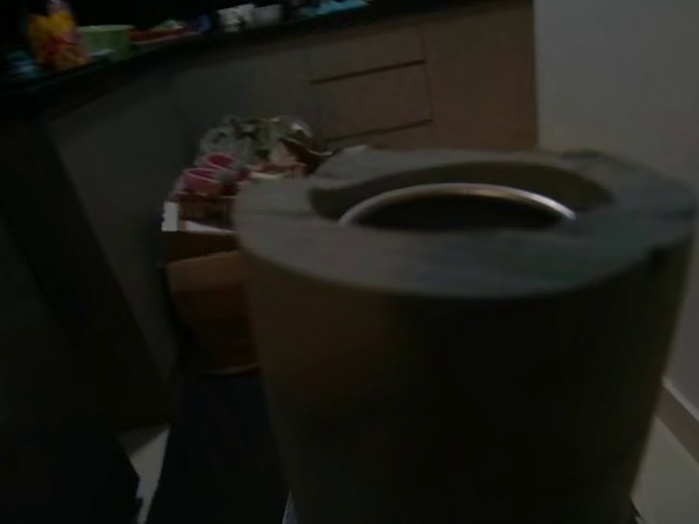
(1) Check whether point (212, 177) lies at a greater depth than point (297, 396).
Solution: yep
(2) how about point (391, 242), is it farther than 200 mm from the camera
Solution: nope
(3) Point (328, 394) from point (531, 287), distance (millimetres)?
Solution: 30 mm
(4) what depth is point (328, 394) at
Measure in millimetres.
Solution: 72 mm
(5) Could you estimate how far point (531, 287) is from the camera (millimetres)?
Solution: 60 mm
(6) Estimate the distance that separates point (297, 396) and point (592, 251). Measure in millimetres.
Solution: 42 mm
